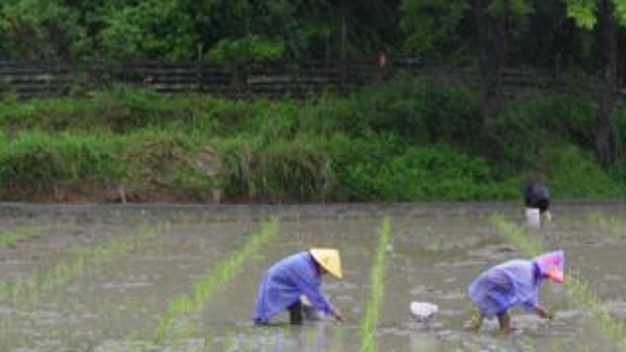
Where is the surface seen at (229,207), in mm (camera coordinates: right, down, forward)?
(-1342, 507, 30194)

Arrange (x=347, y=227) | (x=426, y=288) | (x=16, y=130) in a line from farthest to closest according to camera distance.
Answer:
(x=16, y=130) → (x=347, y=227) → (x=426, y=288)

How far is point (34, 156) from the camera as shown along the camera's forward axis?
1210 inches

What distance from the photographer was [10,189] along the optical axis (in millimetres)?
30664

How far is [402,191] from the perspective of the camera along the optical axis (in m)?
31.6

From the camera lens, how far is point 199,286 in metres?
19.1

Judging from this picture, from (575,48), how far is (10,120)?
1190cm

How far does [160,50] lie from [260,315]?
749 inches

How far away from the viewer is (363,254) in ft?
73.7

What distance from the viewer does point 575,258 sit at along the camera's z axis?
22.0m

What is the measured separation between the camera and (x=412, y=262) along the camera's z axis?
21496 mm

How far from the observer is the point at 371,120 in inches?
1307

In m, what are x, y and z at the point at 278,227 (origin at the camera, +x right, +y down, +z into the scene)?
(-0.49, 0.73, 26.85)

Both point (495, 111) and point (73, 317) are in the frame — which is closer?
point (73, 317)

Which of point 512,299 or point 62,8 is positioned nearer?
point 512,299

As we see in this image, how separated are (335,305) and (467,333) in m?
2.22

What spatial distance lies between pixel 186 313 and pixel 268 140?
15.2 m

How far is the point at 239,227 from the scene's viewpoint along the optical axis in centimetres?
2711

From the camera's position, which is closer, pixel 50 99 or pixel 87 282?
pixel 87 282

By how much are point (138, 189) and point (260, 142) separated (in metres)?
2.27

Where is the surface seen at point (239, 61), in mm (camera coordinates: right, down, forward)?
(-1353, -2095, 34668)

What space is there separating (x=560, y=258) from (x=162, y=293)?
5215 mm

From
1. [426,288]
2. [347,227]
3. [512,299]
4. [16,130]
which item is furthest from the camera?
[16,130]
